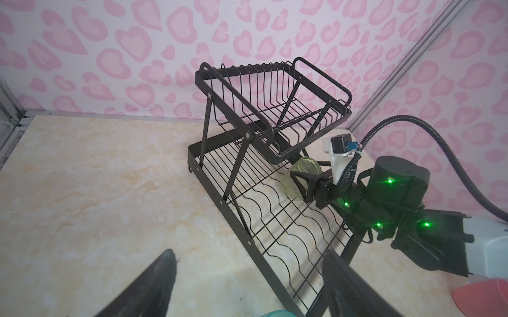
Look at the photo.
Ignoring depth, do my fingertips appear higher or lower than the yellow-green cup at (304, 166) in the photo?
Lower.
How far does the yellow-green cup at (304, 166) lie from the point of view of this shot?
About 44.8 cm.
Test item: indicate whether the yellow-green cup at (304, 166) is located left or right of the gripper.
Right.
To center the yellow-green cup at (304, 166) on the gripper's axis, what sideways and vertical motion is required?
Right 14.3 cm and down 13.2 cm.
